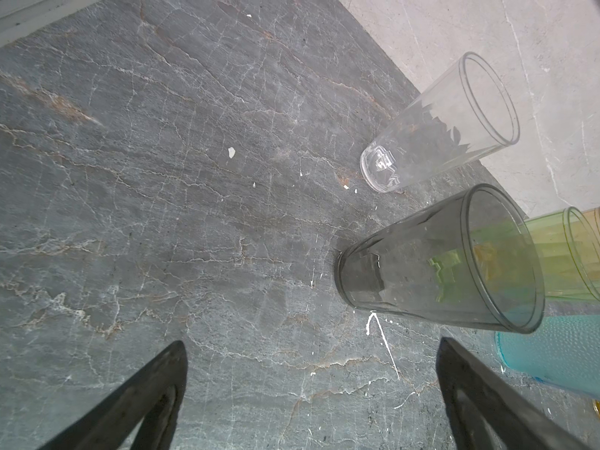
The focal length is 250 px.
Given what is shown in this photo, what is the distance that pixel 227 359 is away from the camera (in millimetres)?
191

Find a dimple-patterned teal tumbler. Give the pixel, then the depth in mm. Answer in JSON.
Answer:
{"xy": [569, 362], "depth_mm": 279}

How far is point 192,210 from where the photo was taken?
0.20 metres

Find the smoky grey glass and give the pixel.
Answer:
[440, 257]

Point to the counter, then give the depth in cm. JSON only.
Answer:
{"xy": [149, 195], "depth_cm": 19.3}

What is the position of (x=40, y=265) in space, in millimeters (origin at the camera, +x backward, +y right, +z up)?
(-158, -152, -22)

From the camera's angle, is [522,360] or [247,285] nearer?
[247,285]

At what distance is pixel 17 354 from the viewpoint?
0.481ft

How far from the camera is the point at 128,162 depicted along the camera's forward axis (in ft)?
0.63

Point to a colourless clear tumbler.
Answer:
(440, 128)

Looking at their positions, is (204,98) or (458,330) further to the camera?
(458,330)

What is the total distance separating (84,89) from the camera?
0.19 m

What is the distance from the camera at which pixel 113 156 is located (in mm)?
188

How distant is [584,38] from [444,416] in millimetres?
488

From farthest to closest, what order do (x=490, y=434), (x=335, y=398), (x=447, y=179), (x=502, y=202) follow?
(x=447, y=179)
(x=335, y=398)
(x=502, y=202)
(x=490, y=434)

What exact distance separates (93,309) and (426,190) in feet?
1.28

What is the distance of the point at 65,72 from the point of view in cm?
18.7

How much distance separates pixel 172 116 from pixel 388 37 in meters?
0.39

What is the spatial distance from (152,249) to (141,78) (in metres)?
0.13

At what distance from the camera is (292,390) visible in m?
0.21

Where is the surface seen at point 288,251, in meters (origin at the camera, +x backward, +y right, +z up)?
(-0.235, -0.009, -0.022)
